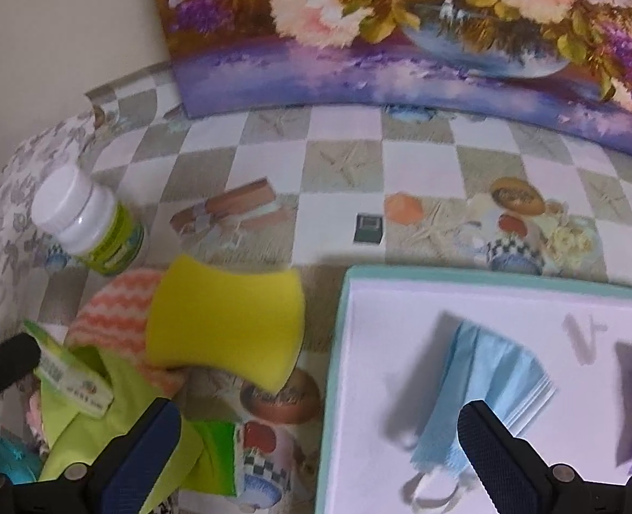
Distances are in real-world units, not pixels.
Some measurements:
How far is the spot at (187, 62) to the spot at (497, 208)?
0.323 m.
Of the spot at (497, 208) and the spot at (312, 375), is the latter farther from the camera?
No.
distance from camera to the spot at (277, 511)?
0.164 m.
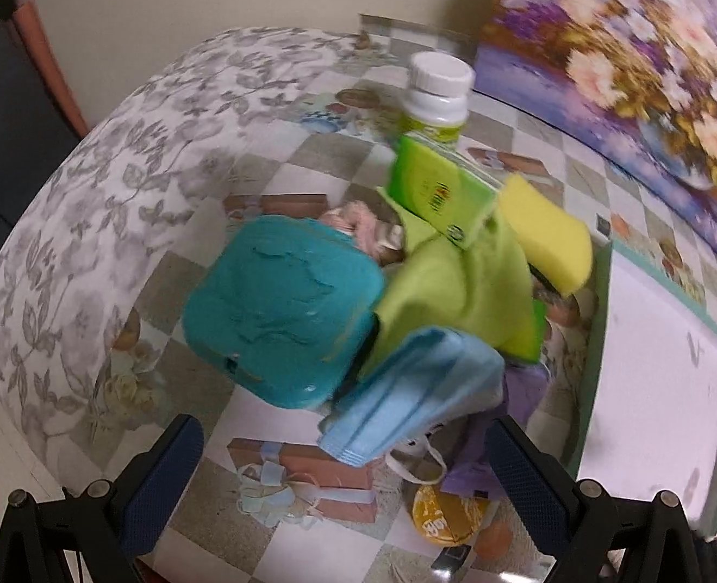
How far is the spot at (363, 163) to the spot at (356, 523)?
0.292 m.
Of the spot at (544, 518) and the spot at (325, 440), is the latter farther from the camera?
Yes.
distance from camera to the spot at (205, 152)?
0.304 m.
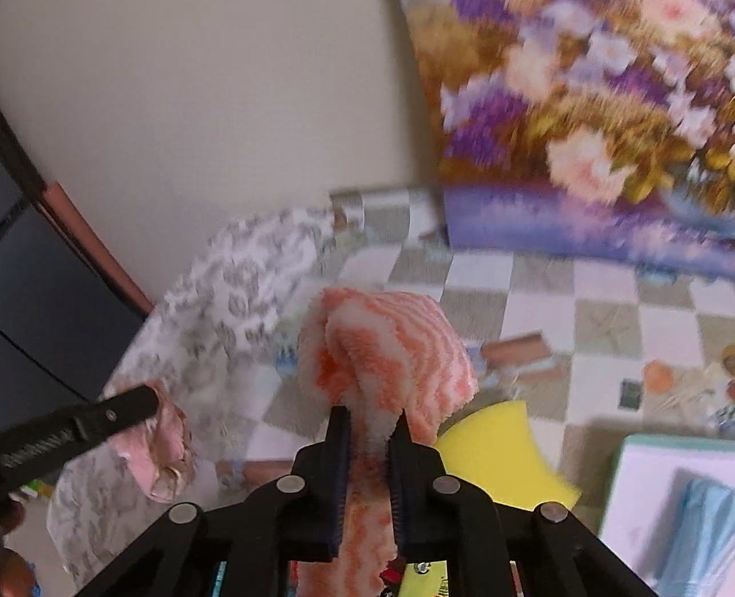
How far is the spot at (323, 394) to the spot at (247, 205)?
0.613 m.
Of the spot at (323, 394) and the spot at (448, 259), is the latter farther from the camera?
Yes.
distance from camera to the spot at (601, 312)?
0.270 m.
